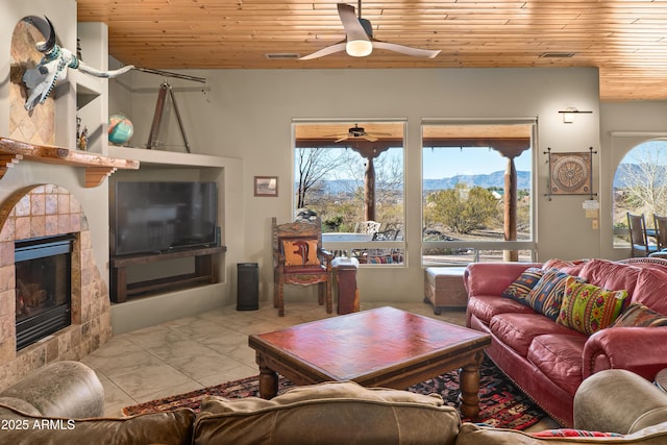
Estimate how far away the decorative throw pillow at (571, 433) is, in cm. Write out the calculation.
Opposite edges: (531, 433), (621, 435)
True span ~ 18.3 cm
Apparent span = sqrt((621 - 531)**2 + (435 - 433)**2) = 90 px
Focal length ~ 420 px
Distance from the camera = focal length * true span / apparent span = 420 * 18.3 / 90 = 85.4 cm
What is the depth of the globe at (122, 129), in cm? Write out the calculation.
Opposite edges: (120, 115), (120, 145)
True span ~ 29.6 cm
Apparent span = 145 - 115 = 30 px
Distance from the camera = focal length * true span / apparent span = 420 * 29.6 / 30 = 414.4 cm
